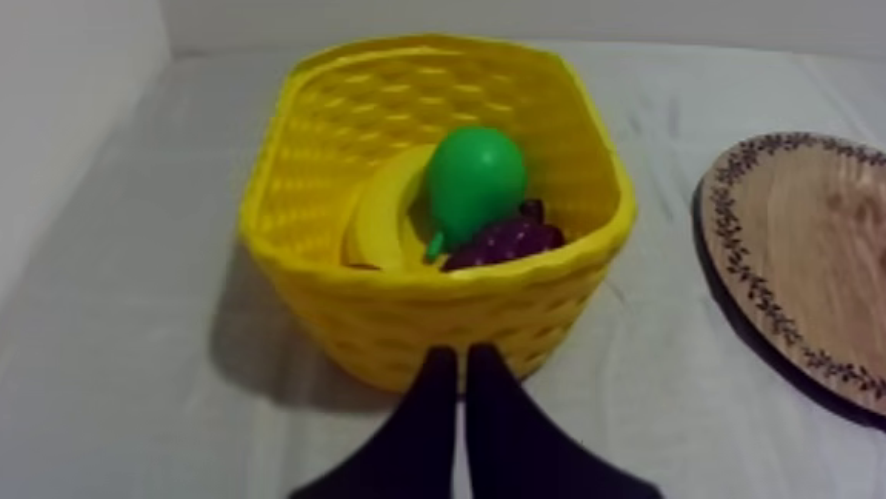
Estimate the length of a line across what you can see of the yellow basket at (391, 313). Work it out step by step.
Physical size ≈ 17.7 cm
Edge pixels: (239, 231), (631, 187)
Apparent size = √((631 - 239)² + (231 - 187)²) = 394 px
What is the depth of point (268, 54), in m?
0.63
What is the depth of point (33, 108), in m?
0.39
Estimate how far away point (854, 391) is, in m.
0.27
